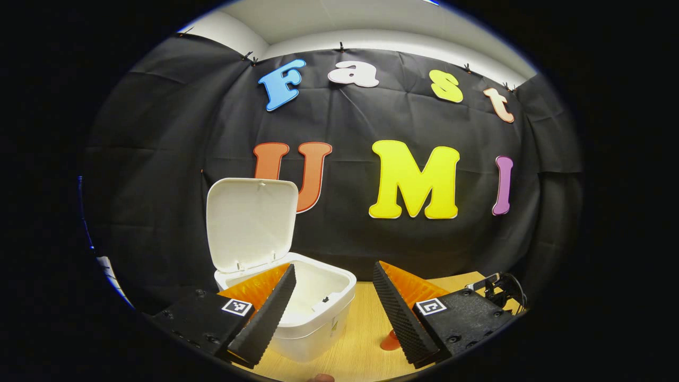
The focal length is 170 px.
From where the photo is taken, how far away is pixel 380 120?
0.561 meters

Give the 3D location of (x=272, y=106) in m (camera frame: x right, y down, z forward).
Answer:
(-0.270, -0.411, 0.572)

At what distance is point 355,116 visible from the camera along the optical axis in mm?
568

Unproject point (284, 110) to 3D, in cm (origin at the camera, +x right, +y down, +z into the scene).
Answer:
(-21.5, -37.8, 57.3)

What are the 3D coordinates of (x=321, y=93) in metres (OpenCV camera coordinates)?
(-0.071, -0.468, 0.572)

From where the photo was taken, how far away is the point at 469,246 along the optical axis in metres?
0.545

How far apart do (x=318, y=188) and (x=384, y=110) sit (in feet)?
1.375

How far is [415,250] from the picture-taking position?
1.863 feet

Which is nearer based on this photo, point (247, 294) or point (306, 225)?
point (247, 294)

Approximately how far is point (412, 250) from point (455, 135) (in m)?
0.569

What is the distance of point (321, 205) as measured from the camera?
22.41 inches

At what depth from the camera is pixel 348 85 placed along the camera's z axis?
0.569m

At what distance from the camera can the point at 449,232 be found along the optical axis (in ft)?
1.821

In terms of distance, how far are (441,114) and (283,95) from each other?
0.677m

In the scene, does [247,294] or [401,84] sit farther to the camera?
[401,84]

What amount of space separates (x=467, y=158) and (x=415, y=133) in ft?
0.875

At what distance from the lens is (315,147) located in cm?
56.9

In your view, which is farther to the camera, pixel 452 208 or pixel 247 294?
pixel 452 208

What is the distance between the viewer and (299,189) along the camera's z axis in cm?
57.0

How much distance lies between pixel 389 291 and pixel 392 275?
0.020m

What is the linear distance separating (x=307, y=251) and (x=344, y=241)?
14.1 centimetres
